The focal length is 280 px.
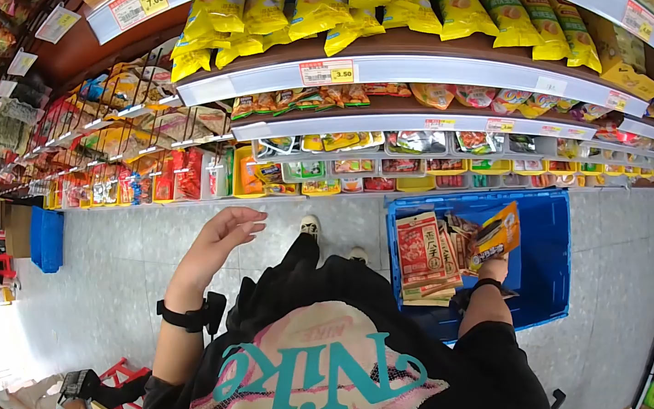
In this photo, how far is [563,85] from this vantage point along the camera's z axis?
294 millimetres

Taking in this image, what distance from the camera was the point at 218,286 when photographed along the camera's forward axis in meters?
1.457

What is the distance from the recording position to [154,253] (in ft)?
5.188

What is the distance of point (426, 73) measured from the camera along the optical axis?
34.0 cm

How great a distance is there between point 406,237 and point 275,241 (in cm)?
84.5

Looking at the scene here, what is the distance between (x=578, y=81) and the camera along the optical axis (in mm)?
286

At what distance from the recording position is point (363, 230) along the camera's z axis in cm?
141.4

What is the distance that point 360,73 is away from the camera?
34.4 cm

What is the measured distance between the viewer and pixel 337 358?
263 millimetres

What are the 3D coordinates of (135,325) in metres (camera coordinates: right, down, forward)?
(-1.428, 0.879, 1.577)

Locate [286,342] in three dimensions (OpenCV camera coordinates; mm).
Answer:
(-47, 155, 287)

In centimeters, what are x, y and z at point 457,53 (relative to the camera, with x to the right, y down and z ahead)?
(17.4, -20.7, 31.1)

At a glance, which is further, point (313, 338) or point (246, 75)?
point (246, 75)

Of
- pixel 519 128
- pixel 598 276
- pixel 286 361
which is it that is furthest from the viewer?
pixel 598 276

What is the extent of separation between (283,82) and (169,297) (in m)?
0.342

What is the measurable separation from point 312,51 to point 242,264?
1.341 metres

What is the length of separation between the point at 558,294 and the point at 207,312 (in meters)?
0.965

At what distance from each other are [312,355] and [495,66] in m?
0.439

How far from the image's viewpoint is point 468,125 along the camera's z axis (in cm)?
51.1

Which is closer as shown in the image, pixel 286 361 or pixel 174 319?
pixel 286 361

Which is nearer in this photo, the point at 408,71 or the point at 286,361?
the point at 286,361

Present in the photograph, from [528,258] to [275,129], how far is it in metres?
0.947

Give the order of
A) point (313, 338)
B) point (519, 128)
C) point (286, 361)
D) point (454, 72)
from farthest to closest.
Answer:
point (519, 128)
point (454, 72)
point (313, 338)
point (286, 361)
